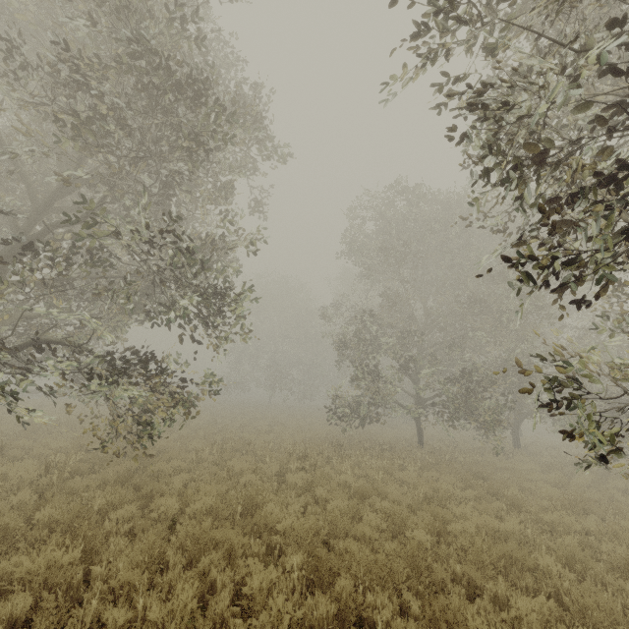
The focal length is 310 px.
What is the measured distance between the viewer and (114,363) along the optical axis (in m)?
7.05

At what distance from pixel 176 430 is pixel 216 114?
1501 centimetres

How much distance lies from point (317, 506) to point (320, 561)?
309 cm

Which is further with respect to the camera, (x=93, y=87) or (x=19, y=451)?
(x=19, y=451)

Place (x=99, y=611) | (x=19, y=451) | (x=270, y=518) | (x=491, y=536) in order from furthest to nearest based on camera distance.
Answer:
(x=19, y=451) → (x=491, y=536) → (x=270, y=518) → (x=99, y=611)

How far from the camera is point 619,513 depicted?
28.6 feet

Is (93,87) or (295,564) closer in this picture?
(295,564)

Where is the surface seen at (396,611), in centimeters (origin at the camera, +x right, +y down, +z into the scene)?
(109, 394, 417)

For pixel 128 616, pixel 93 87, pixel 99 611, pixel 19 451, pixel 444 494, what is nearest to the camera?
pixel 128 616

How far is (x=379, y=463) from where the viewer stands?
11.6 meters

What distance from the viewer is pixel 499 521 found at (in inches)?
323

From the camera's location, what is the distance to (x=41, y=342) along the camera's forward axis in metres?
7.64

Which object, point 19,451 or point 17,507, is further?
point 19,451

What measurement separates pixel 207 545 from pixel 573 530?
799cm

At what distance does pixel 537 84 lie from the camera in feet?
7.86

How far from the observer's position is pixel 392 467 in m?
11.2

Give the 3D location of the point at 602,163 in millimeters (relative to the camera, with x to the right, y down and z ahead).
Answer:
(2918, -1526, 3182)

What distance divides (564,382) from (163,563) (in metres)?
6.40

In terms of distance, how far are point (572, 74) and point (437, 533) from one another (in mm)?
8011

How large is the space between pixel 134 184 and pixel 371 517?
8817 millimetres

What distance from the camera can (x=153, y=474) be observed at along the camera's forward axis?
9203 millimetres

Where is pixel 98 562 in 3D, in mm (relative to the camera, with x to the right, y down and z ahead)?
(-3373, 3881, 4918)
